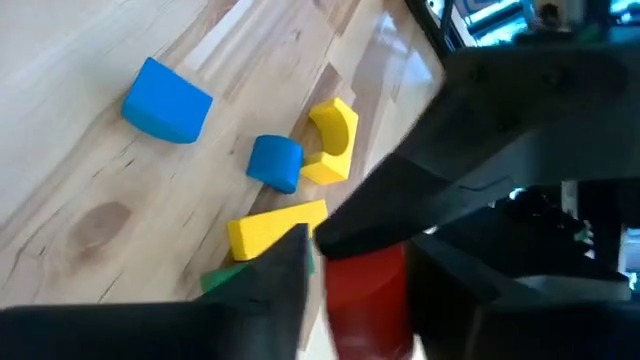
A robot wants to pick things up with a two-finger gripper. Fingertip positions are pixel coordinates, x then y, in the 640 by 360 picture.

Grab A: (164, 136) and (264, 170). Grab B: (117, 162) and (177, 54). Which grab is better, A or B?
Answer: B

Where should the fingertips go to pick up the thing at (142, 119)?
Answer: [[93, 84], [217, 128]]

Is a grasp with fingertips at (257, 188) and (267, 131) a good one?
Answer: Yes

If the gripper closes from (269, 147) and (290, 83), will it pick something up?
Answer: No

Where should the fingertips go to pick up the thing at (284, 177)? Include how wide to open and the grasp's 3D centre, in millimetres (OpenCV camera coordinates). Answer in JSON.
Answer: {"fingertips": [[260, 198], [279, 129]], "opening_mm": 55, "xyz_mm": [-39, -13, 228]}

